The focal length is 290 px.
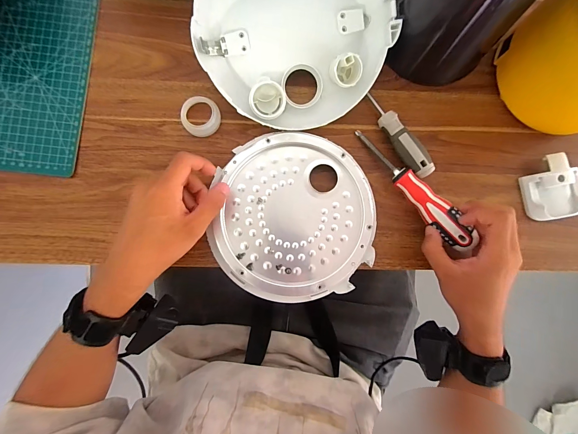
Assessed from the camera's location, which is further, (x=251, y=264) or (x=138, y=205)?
(x=251, y=264)

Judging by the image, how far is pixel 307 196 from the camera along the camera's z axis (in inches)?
13.36

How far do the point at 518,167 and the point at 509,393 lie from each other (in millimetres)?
1274

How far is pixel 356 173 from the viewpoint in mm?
338

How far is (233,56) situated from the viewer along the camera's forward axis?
329 millimetres

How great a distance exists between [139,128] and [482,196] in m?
0.431

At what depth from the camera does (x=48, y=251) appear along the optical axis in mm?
337

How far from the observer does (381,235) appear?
352 mm

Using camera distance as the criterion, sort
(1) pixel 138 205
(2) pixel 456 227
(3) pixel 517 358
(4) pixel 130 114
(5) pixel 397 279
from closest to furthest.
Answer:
(1) pixel 138 205 < (2) pixel 456 227 < (4) pixel 130 114 < (5) pixel 397 279 < (3) pixel 517 358

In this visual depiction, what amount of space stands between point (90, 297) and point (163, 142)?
0.187 metres

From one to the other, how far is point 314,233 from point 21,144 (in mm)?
363

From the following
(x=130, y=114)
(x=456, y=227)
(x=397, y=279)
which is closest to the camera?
(x=456, y=227)

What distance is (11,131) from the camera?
0.343 metres

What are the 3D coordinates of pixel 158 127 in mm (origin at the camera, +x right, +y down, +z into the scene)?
(-159, -109, 352)

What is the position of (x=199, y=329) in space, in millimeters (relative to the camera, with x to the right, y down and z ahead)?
(-139, 176, 453)

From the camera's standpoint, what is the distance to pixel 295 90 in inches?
14.15

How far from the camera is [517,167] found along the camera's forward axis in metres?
0.368

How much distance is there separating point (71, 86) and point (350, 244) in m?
0.382

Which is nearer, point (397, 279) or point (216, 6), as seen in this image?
point (216, 6)

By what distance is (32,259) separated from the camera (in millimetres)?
336

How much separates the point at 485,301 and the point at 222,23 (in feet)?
1.353

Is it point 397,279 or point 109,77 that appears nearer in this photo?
point 109,77

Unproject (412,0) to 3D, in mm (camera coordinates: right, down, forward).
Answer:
(132, -232, 310)
